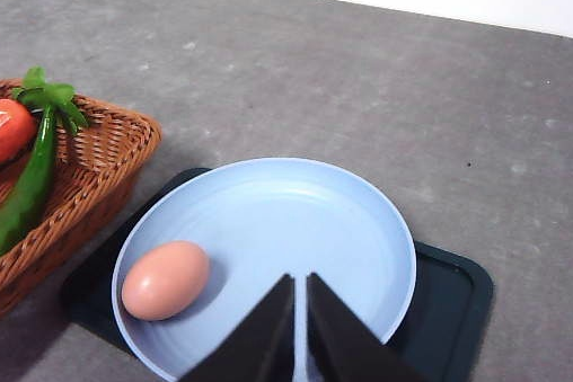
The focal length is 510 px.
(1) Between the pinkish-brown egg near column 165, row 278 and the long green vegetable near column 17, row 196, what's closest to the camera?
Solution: The pinkish-brown egg.
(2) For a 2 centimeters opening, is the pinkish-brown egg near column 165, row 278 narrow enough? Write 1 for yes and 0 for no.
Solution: 0
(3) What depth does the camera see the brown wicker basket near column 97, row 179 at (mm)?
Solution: 356 millimeters.
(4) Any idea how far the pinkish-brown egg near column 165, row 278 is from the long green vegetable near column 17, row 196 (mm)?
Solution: 156 millimeters.
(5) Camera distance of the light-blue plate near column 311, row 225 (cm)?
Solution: 38.6 centimeters.
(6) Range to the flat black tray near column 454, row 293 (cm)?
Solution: 34.5 centimeters.
